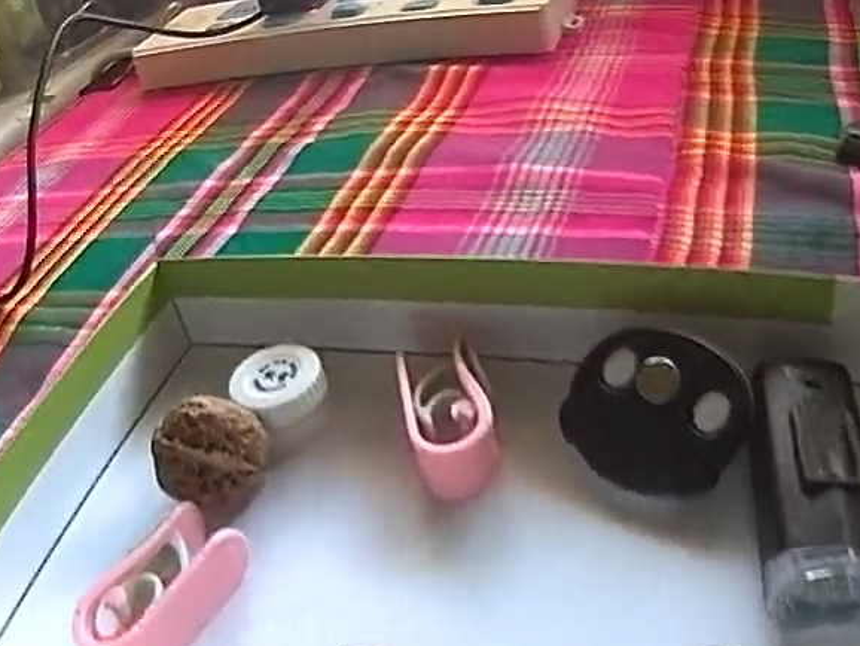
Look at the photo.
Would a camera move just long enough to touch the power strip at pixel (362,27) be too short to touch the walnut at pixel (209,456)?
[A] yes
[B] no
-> B
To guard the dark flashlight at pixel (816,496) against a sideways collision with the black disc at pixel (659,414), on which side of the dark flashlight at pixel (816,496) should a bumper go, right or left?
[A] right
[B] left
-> B
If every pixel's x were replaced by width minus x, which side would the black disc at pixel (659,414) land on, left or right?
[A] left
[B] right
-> A
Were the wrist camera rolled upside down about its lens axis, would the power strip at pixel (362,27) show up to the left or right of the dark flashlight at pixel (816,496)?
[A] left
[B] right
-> B
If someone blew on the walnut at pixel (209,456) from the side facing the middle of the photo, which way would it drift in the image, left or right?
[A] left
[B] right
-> A
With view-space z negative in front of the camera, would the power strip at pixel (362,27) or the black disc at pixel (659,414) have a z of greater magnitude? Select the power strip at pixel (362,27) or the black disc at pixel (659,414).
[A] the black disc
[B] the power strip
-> B
